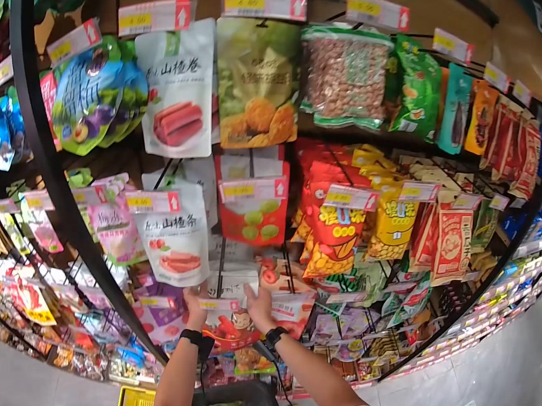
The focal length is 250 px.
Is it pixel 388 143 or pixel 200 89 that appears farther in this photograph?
pixel 388 143

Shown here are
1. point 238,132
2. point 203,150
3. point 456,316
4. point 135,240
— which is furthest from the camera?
point 456,316

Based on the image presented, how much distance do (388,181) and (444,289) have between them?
83.6 centimetres

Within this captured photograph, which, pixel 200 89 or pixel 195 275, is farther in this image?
pixel 195 275

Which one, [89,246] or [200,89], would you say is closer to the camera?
[200,89]

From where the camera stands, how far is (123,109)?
0.309m

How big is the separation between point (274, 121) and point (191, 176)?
24.8cm

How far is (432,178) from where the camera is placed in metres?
0.545

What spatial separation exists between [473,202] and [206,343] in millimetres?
728

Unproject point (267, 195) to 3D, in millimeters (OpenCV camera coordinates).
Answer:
(-6, -11, 383)

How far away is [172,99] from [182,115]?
34mm

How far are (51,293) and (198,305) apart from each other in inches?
28.19

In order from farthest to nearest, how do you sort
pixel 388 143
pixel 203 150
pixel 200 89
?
pixel 388 143, pixel 203 150, pixel 200 89

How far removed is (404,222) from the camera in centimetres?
47.3

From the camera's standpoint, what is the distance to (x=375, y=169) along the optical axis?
20.39 inches

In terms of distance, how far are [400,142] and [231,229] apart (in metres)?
0.570

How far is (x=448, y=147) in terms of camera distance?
1.456ft

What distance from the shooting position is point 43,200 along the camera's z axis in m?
0.327

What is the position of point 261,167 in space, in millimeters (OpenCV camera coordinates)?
(-20, -77, 522)

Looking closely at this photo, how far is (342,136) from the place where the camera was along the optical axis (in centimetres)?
64.6

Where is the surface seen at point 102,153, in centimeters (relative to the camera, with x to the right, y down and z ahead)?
(-44.7, -14.6, 54.1)

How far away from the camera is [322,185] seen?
453mm

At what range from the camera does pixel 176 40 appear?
0.983 ft
